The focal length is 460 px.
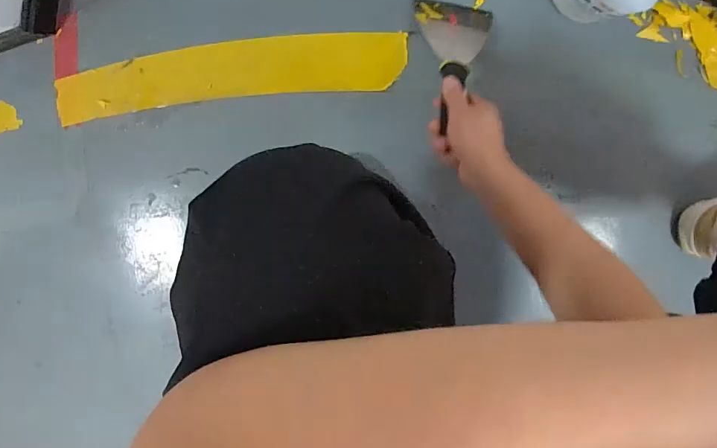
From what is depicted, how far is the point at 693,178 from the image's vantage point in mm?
542

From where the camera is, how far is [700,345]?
4.23 inches

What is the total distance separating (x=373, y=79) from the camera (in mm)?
550

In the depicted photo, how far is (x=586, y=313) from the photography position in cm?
29.2

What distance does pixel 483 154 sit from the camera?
1.290 ft

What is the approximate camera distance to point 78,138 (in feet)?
1.959

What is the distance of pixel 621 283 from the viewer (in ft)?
0.933
